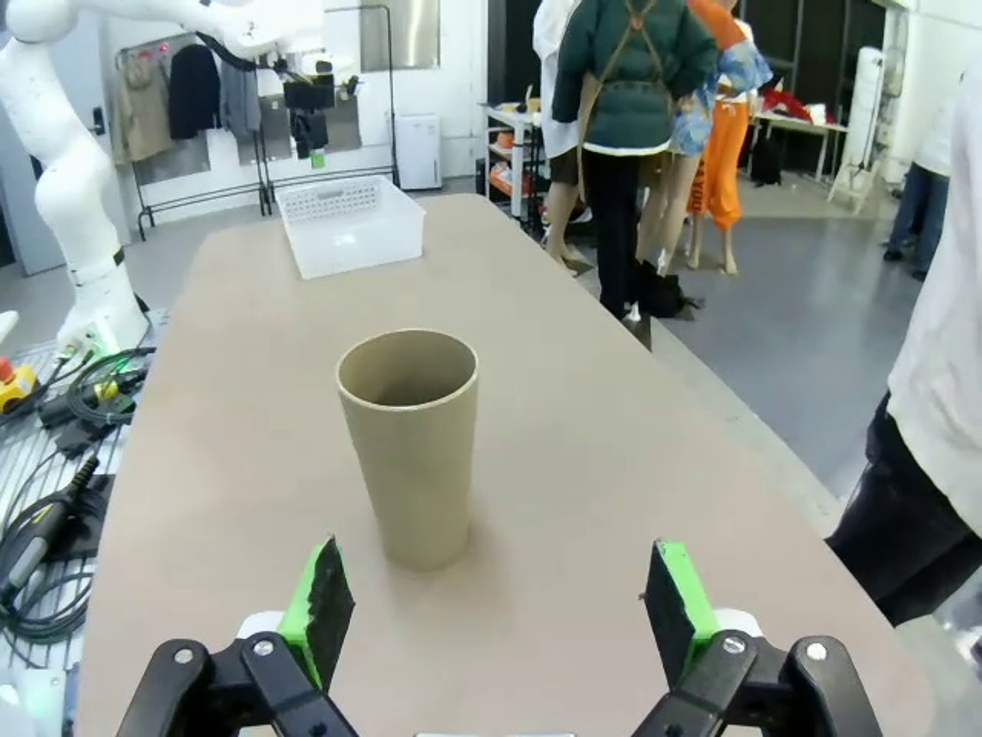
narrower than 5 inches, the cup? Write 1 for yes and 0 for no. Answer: 1
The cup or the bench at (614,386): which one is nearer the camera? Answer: the cup
